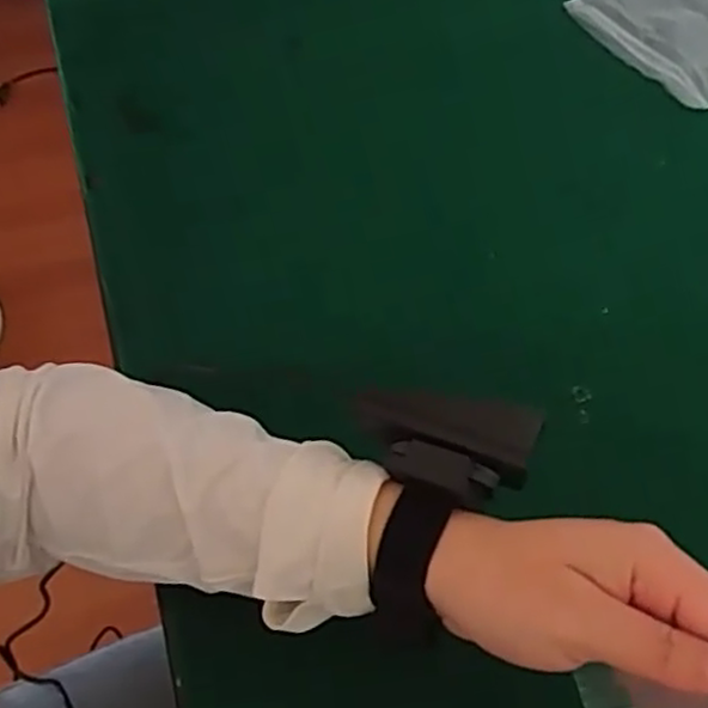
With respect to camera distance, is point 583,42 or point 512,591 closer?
point 512,591

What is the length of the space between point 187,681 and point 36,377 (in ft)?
0.77

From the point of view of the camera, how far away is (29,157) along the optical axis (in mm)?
1461

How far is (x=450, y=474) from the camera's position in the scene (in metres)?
0.31

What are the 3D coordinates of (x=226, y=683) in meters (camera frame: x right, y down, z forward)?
(-0.078, 0.202, 0.507)

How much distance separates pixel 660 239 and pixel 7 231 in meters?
1.18

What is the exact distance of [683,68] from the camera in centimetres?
55.8

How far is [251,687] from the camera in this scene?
50.6 cm

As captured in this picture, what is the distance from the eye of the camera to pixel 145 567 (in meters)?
0.36

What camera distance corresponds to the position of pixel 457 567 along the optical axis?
11.74 inches

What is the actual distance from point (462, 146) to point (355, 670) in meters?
0.34

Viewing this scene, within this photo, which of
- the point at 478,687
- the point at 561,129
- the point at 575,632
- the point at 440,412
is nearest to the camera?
the point at 575,632

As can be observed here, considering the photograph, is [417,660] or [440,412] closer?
[440,412]

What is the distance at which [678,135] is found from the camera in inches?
21.29

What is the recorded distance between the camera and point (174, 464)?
34.1 cm

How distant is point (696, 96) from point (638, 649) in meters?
0.41

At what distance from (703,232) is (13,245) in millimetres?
1191

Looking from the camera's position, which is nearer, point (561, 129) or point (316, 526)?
point (316, 526)

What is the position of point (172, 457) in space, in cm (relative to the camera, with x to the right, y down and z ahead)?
(-7.4, 4.2, 34.1)

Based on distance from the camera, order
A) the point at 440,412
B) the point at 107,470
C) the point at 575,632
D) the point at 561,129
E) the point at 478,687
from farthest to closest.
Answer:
the point at 561,129, the point at 478,687, the point at 107,470, the point at 440,412, the point at 575,632

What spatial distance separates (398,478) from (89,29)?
423mm

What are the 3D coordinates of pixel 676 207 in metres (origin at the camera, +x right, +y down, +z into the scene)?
(0.204, -0.092, 0.529)

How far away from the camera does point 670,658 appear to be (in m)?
0.27
